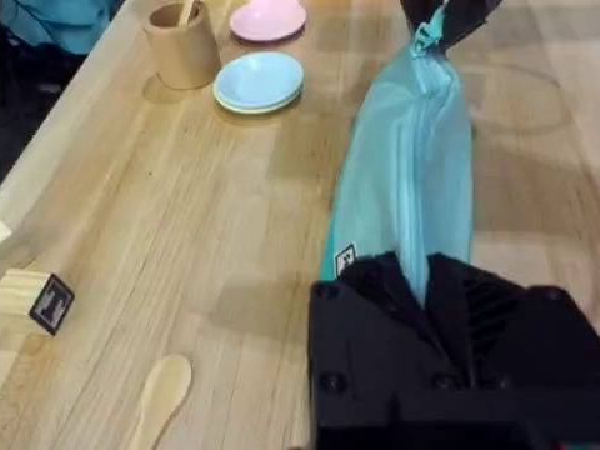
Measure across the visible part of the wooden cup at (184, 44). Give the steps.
Real span ≈ 5.6 cm
Edge pixels: (152, 53), (214, 37)
Apparent span = √((214 − 152)² + (53 − 37)²) = 64 px
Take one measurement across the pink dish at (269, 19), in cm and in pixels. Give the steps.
Real span ≈ 7.9 cm
Edge pixels: (229, 21), (305, 21)
Apparent span = 305 − 229 = 76 px
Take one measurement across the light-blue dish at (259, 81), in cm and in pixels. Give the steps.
Real span ≈ 7.8 cm
Edge pixels: (214, 83), (303, 76)
Apparent span = √((303 − 214)² + (83 − 76)²) = 89 px
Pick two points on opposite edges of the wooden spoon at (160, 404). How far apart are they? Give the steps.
Real span ≈ 2.2 cm
Edge pixels: (141, 395), (175, 412)
Apparent span = √((175 − 141)² + (412 − 395)²) = 38 px
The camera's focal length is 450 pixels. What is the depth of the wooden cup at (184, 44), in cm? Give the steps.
Distance = focal length × real span ÷ apparent span = 450 × 5.6 ÷ 64 = 39.4 cm
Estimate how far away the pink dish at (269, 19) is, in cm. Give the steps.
Distance = focal length × real span ÷ apparent span = 450 × 7.9 ÷ 76 = 46.8 cm
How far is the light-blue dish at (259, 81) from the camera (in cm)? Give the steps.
Distance = focal length × real span ÷ apparent span = 450 × 7.8 ÷ 89 = 39.4 cm
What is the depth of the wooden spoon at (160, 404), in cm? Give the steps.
Distance = focal length × real span ÷ apparent span = 450 × 2.2 ÷ 38 = 26.1 cm
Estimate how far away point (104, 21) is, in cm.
179.8
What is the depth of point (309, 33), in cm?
46.6
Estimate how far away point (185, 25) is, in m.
0.382
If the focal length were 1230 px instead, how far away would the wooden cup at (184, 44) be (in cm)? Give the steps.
Distance = focal length × real span ÷ apparent span = 1230 × 5.6 ÷ 64 = 107.6 cm
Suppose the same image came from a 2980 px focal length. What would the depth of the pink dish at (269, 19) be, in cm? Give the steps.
Distance = focal length × real span ÷ apparent span = 2980 × 7.9 ÷ 76 = 309.8 cm
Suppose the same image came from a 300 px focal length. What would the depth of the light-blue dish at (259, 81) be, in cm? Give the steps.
Distance = focal length × real span ÷ apparent span = 300 × 7.8 ÷ 89 = 26.3 cm
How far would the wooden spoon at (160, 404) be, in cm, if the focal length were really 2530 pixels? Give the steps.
Distance = focal length × real span ÷ apparent span = 2530 × 2.2 ÷ 38 = 146.5 cm
